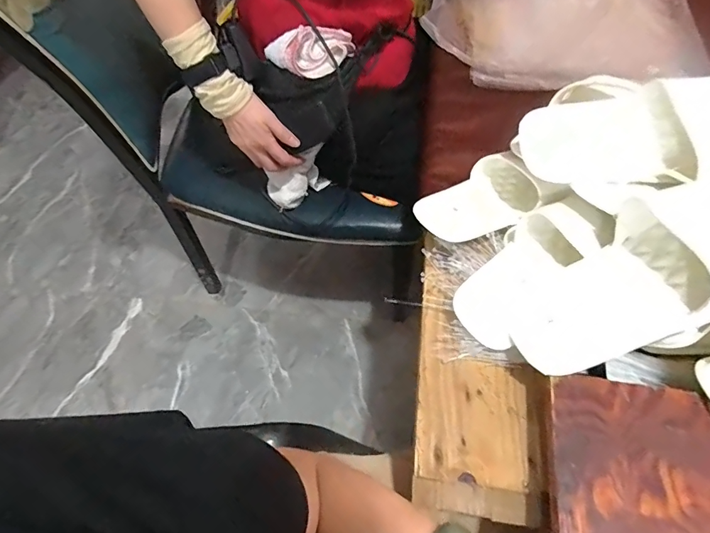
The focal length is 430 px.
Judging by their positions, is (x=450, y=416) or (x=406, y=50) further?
(x=406, y=50)

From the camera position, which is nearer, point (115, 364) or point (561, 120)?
point (561, 120)

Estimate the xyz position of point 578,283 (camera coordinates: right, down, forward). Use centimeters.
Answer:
(21.1, 1.6, 40.2)

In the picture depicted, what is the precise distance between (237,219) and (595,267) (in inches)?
23.70

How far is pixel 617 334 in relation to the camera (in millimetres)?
361

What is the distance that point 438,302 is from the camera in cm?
46.1

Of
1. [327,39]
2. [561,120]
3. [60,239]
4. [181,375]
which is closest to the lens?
[561,120]

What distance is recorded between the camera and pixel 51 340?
115.1 cm

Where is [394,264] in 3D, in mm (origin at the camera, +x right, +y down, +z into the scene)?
(101, -6, 1073)

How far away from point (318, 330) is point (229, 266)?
0.314m

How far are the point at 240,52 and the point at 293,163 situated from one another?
164 mm

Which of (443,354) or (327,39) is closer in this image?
(443,354)

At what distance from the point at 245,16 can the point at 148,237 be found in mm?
955

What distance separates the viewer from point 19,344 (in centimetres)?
116.8

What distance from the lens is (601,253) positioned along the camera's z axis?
1.334 feet

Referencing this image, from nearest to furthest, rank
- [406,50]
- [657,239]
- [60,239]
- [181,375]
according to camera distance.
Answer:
[657,239], [406,50], [181,375], [60,239]

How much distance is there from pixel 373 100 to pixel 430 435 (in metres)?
0.501

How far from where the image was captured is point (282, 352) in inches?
42.20

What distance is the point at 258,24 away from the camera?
0.566 meters

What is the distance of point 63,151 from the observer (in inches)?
58.11

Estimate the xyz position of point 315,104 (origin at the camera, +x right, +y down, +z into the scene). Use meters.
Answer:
(-0.057, -0.234, 0.614)

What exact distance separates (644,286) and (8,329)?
1453 millimetres

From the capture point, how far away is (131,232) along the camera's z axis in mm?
1303
